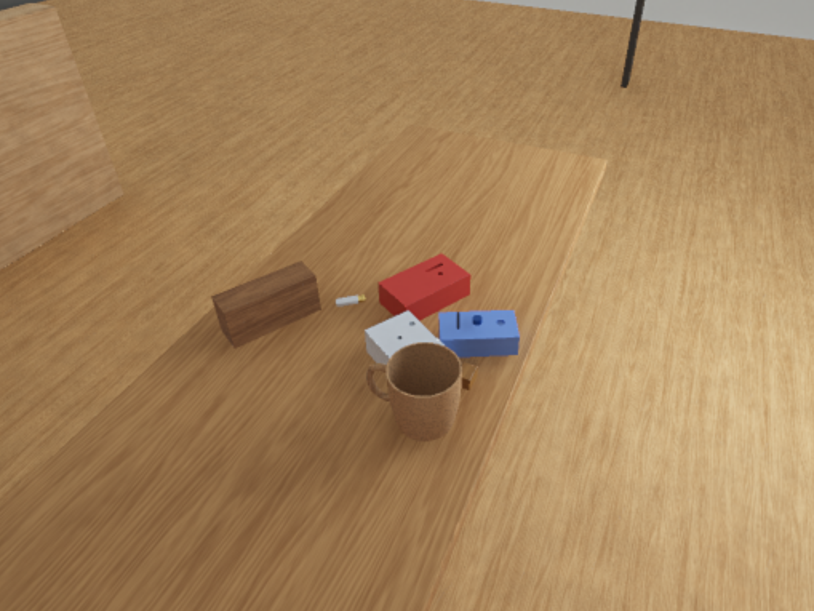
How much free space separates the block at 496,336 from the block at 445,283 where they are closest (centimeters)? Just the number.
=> 3.7
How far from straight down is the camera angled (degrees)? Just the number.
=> 49
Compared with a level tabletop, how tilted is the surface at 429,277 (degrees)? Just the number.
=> 1
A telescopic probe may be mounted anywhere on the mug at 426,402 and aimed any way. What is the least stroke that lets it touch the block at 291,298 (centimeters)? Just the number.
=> 21.9
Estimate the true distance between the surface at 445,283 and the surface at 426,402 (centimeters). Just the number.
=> 29.3
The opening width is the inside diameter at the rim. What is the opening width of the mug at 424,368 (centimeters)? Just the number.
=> 9.2
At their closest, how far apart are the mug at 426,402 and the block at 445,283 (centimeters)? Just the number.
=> 13.9
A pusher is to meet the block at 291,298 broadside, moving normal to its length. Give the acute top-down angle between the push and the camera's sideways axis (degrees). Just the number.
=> 57
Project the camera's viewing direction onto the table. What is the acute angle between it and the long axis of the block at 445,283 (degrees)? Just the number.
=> 56
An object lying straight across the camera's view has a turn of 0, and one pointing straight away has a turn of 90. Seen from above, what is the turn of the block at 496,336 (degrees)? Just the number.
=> 0
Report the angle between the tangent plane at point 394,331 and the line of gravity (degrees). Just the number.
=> 89
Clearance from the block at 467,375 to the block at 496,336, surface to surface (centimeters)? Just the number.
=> 3.1
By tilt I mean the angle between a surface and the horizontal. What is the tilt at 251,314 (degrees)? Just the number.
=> 90
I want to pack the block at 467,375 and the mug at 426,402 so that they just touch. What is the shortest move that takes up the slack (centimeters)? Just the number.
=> 2.7
